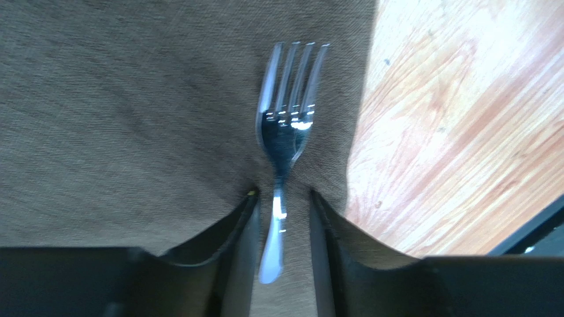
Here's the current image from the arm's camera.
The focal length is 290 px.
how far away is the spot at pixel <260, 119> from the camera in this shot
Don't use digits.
twelve centimetres
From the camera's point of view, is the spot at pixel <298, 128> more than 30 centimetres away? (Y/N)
N
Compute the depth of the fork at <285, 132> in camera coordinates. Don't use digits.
thirteen centimetres
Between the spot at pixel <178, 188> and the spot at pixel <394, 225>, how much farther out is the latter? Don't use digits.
five centimetres
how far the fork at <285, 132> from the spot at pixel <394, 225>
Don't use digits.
eleven centimetres
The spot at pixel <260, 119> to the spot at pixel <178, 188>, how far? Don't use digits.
five centimetres
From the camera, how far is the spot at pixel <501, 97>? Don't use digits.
fourteen centimetres
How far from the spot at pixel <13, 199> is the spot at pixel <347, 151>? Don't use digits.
sixteen centimetres
